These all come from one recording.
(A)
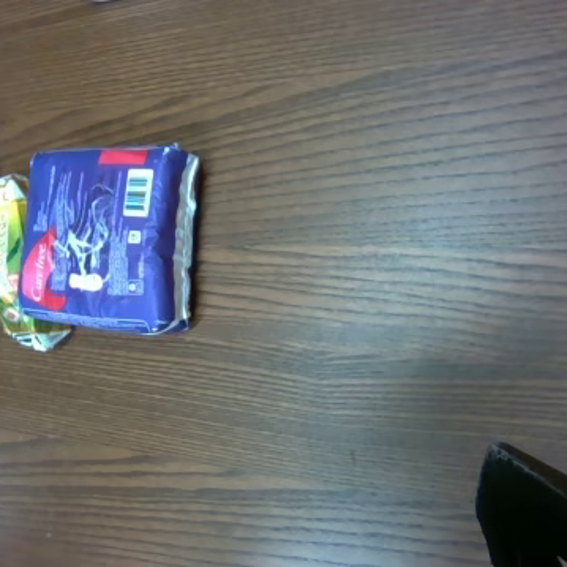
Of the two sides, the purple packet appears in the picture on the left.
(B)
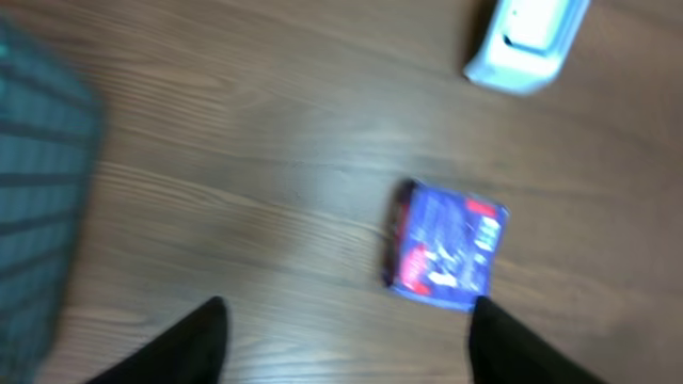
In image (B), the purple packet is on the right.
